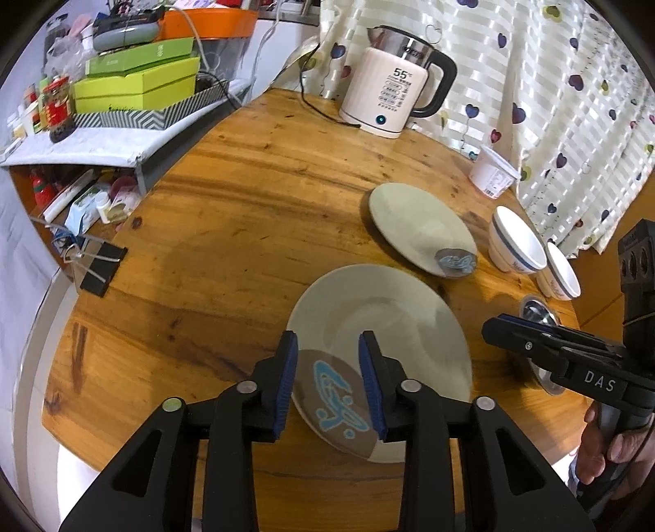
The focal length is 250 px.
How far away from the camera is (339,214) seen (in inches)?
10.40

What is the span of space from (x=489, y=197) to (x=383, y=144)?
272 millimetres

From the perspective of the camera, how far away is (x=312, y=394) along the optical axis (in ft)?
0.440

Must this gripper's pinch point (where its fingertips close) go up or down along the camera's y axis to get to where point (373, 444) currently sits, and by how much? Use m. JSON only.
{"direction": "down", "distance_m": 0.067}

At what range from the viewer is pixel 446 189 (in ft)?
1.289

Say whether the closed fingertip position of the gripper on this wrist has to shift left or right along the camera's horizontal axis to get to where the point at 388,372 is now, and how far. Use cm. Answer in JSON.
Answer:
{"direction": "right", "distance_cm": 2.4}

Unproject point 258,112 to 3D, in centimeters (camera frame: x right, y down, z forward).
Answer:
(-12.3, -29.8, 38.2)

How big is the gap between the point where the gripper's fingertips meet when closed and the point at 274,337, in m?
0.055

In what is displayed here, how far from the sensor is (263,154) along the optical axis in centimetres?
29.8

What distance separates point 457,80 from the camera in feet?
1.539

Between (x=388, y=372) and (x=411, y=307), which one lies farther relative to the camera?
(x=411, y=307)

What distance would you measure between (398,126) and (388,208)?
0.305 m

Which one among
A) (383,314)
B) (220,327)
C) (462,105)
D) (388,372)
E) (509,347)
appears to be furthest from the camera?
(462,105)

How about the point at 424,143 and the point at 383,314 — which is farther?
the point at 424,143

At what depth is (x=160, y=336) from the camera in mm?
145

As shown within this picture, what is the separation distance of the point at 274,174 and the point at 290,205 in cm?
5.7

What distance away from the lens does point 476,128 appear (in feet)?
1.856

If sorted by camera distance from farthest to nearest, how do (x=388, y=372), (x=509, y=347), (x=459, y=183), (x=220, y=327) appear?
1. (x=459, y=183)
2. (x=220, y=327)
3. (x=509, y=347)
4. (x=388, y=372)

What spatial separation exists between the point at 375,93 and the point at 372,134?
0.090 meters

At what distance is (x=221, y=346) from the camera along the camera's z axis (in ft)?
0.512

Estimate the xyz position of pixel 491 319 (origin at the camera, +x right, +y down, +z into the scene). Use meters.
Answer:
(0.115, 0.031, 0.145)

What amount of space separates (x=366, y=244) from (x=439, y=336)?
11.5 centimetres

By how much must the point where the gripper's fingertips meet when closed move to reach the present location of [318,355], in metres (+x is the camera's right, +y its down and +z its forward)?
(-0.004, 0.017, 0.022)

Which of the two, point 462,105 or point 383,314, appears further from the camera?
point 462,105

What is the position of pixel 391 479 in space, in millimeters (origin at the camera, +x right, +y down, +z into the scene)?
(47, 144, 129)

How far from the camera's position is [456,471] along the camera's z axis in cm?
13.7

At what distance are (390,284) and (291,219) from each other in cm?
11.4
